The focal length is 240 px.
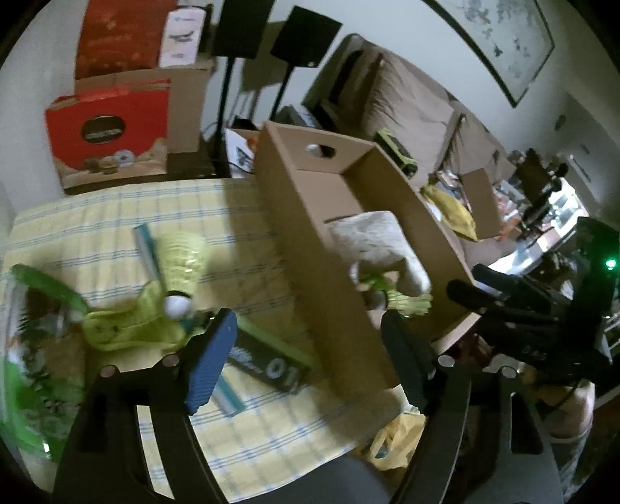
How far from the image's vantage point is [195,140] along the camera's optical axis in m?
0.575

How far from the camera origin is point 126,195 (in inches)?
10.01

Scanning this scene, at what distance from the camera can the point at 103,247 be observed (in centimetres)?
20.7

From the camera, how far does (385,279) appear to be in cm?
33.9

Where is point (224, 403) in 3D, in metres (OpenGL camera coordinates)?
(-0.077, -0.141, -0.178)

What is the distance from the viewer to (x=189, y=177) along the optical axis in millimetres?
547

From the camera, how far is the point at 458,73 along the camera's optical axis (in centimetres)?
91.4

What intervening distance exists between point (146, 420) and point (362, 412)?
0.732ft

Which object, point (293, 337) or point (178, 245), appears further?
point (293, 337)

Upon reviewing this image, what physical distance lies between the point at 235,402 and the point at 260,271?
15.1 cm

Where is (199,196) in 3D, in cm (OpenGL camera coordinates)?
(-15.2, 7.4, -30.4)

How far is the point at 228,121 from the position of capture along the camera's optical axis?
0.923 meters

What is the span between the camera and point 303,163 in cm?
41.1

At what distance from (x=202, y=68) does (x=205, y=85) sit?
5.0cm

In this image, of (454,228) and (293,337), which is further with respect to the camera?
(454,228)

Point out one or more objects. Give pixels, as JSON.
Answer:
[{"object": "brown cardboard box", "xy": [310, 186]}, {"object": "yellow bag", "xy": [395, 442]}, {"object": "yellow checked tablecloth", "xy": [96, 232]}, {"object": "green plastic bag", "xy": [34, 333]}]

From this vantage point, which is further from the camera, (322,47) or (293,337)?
(322,47)

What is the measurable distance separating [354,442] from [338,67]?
116.4 cm
